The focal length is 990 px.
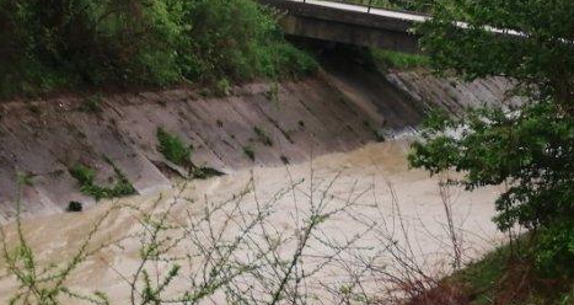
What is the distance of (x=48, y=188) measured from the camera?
1465 cm

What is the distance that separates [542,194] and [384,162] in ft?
46.3

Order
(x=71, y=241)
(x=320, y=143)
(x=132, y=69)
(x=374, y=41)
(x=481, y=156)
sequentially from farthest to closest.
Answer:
(x=374, y=41), (x=320, y=143), (x=132, y=69), (x=71, y=241), (x=481, y=156)

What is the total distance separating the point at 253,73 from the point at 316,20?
5.25 metres

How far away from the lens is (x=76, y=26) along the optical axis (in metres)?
18.1

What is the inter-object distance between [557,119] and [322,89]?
1849 centimetres

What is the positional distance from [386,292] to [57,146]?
9.13m

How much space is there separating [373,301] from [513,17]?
428cm

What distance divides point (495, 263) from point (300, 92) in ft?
55.0

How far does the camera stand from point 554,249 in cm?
915

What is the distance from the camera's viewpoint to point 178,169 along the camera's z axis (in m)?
18.0

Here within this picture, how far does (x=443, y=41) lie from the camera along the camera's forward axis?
1101 centimetres

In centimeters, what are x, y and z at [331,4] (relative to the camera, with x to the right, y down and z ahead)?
(143, -478, 3205)

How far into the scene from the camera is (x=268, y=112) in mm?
23482

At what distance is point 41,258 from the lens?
40.3 feet

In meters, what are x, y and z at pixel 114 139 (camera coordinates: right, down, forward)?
(-3.00, -0.22, 17.28)

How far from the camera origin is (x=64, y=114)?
16.8 metres

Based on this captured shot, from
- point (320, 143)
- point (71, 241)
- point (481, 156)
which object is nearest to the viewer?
point (481, 156)

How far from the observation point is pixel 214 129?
20.6 metres

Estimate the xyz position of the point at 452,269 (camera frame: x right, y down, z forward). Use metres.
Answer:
(1.70, 1.20, 10.29)

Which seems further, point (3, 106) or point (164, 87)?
point (164, 87)

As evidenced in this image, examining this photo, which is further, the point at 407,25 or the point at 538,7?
the point at 407,25

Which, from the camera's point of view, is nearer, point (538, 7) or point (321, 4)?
point (538, 7)
